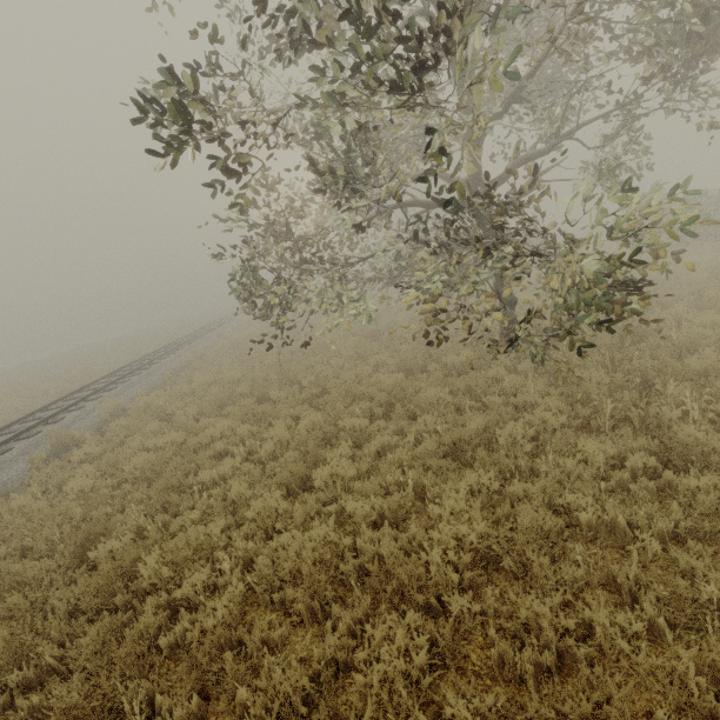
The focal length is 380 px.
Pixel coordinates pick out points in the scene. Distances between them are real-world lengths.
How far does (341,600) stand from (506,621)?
177 cm

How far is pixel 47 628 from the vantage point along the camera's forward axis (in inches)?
168

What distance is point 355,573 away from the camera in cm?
440

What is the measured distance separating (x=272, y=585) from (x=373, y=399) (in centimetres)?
549

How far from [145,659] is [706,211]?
26796 mm

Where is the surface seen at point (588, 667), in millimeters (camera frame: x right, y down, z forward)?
(1924, 2591, 3129)

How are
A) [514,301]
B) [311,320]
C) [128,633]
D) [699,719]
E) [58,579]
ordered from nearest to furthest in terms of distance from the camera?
[699,719] < [128,633] < [58,579] < [514,301] < [311,320]

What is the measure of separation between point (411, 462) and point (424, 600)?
2.61 metres

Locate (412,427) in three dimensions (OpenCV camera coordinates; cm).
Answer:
(100, 130, 715)

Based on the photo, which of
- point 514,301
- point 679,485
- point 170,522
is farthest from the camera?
point 514,301

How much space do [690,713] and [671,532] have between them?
1.75m

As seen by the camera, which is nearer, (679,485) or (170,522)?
(679,485)

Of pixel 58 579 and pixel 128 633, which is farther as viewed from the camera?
pixel 58 579

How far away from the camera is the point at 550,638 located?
3129mm

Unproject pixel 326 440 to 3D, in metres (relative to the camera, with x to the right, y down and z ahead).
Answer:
(-0.72, 1.74, 8.04)

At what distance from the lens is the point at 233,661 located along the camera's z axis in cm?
354

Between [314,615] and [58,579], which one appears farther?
[58,579]

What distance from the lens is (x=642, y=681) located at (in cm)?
288

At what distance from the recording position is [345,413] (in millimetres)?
8317

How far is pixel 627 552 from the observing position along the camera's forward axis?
4.07 m
